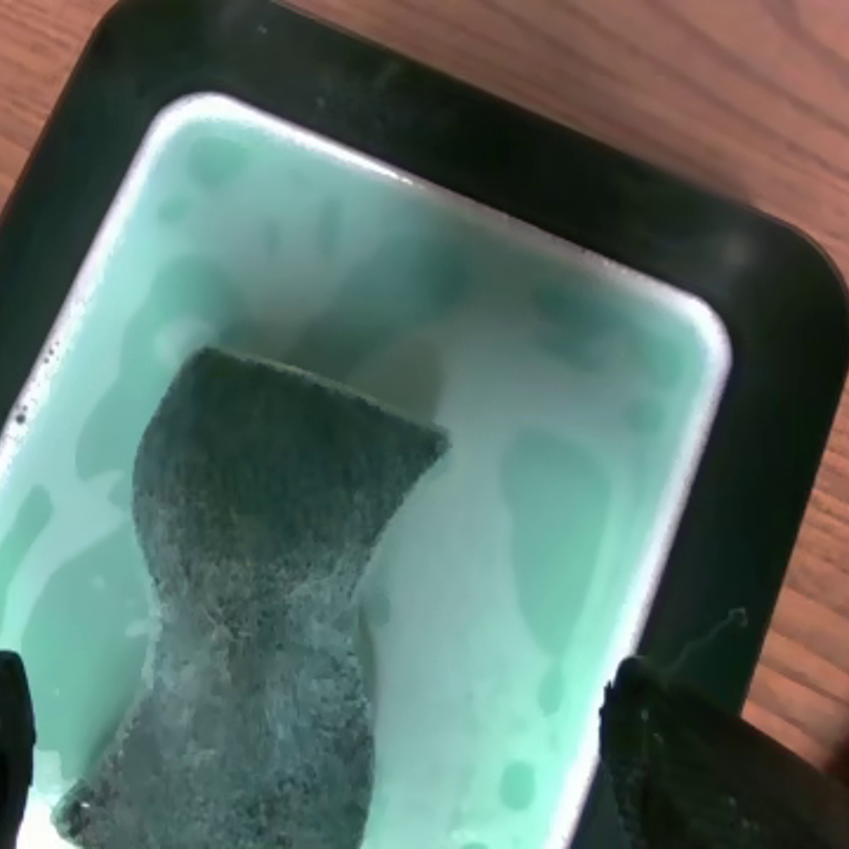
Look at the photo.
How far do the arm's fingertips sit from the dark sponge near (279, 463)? It's 0.077 m.
